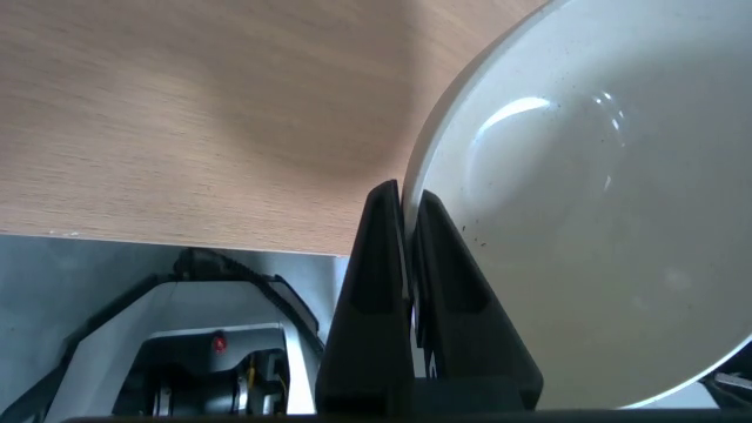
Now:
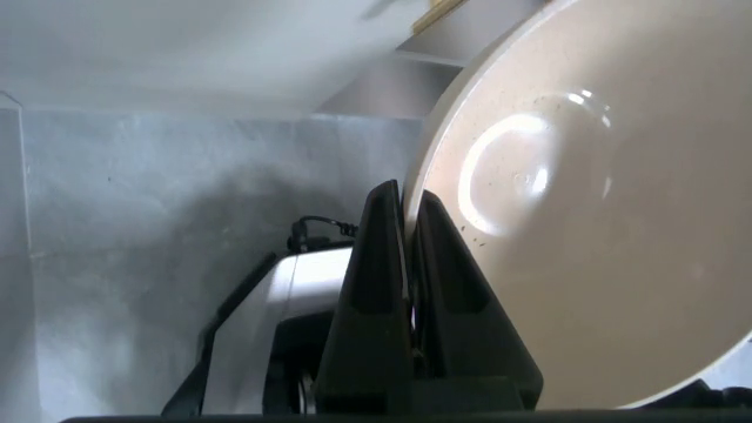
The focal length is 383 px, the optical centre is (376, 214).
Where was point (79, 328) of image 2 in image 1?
out of view
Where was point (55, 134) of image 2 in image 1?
out of view
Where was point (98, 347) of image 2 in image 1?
out of view
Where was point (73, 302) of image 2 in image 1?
out of view
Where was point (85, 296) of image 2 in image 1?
out of view
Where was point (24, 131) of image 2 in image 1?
out of view
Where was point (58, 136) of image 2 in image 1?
out of view
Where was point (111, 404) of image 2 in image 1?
out of view
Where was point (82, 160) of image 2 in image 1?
out of view
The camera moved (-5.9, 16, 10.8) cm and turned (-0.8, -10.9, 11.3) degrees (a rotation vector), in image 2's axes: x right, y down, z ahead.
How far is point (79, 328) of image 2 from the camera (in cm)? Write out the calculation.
In image 1: out of view, so can't triangulate
Depth by eye ≈ 62.9 cm
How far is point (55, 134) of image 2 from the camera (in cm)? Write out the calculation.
In image 1: out of view, so can't triangulate
Depth by eye ≈ 58.8 cm
